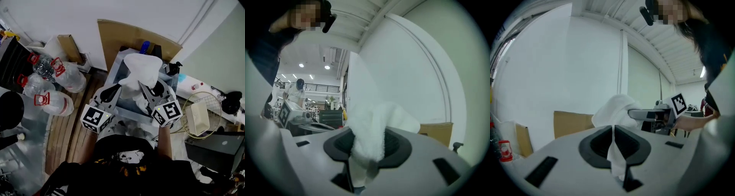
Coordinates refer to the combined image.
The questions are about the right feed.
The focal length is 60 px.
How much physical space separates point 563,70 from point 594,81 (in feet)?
1.024

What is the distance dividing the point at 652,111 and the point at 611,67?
2.112ft

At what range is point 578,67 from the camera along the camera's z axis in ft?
1.536

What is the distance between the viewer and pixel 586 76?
49.7 centimetres

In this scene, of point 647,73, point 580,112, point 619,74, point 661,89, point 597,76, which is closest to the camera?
point 580,112

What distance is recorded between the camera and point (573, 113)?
0.411m

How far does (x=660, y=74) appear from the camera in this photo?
178.9 cm

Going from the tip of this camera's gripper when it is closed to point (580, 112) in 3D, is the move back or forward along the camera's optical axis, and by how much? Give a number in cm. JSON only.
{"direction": "forward", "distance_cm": 33.7}

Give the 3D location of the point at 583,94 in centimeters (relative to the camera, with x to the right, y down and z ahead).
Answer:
(-25.8, -2.3, 47.9)

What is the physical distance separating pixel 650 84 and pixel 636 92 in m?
0.689

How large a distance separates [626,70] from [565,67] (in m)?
0.691

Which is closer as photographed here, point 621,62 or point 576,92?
point 576,92

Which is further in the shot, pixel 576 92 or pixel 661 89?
pixel 661 89

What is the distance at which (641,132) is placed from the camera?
7.5cm

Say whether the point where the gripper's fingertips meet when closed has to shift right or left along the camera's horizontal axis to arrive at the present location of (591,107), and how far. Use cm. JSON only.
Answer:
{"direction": "left", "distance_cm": 20.5}

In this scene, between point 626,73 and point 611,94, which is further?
point 626,73

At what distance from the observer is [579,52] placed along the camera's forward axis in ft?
1.547

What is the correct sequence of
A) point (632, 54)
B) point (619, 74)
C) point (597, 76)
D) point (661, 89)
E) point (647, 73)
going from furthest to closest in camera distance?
point (661, 89) → point (647, 73) → point (632, 54) → point (619, 74) → point (597, 76)

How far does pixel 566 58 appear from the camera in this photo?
0.414m

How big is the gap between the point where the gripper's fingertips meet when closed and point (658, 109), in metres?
0.152

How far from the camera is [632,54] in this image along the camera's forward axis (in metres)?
1.088

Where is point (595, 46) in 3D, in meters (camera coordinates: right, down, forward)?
(-0.213, -0.631, 0.559)

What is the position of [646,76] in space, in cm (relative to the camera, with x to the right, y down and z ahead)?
(82.1, -51.9, 125.8)

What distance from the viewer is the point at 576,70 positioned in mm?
459

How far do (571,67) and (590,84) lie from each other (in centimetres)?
25.4

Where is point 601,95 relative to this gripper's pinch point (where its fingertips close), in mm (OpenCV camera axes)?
(-120, -72, 443)

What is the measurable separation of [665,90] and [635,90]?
6.890 ft
